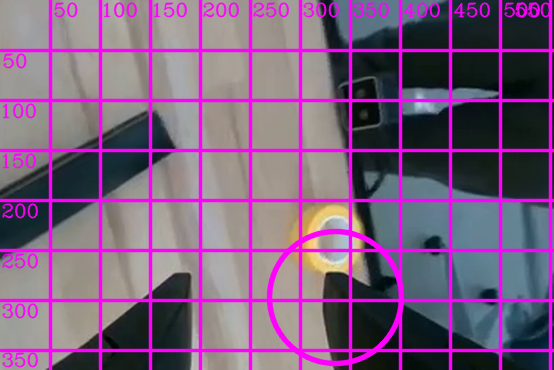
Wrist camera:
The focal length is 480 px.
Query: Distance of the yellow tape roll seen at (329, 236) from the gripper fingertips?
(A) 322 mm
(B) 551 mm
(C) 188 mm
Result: A
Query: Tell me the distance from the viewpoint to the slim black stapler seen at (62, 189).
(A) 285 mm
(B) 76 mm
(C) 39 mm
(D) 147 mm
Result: A
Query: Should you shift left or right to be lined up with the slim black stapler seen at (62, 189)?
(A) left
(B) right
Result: A
